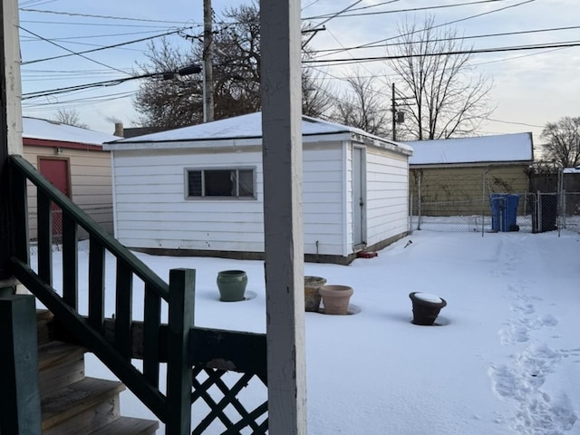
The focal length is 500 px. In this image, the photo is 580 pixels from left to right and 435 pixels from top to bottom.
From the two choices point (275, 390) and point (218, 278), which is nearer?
point (275, 390)

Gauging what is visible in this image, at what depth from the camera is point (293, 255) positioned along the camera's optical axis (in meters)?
1.96

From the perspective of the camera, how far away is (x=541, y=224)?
51.2 ft

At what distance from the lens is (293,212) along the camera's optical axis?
76.7 inches

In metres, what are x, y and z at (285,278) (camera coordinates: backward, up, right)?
(-1.96, -0.24, -0.02)

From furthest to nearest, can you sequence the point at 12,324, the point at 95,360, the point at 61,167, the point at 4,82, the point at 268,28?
the point at 61,167 > the point at 95,360 > the point at 4,82 > the point at 268,28 > the point at 12,324

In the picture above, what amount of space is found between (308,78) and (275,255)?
26349 mm

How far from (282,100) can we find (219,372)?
1288 mm

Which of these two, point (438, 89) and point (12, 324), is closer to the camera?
point (12, 324)

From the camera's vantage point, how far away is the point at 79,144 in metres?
14.5

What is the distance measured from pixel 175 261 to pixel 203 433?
24.0 feet

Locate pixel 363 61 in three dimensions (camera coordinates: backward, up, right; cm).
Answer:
(-1703, 532, 251)

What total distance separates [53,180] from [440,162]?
1516 cm

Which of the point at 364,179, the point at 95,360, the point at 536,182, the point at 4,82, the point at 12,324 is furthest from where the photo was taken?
the point at 536,182

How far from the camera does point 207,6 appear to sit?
15.4 m

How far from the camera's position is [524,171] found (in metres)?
20.9

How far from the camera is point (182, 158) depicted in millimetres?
10898

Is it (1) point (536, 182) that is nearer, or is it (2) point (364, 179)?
(2) point (364, 179)

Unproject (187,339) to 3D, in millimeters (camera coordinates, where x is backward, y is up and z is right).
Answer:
(-2314, -564, -476)

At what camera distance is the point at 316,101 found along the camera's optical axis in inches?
1147

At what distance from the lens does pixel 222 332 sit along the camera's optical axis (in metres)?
2.27

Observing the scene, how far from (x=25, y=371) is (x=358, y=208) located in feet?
30.9

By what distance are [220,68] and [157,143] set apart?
13090mm
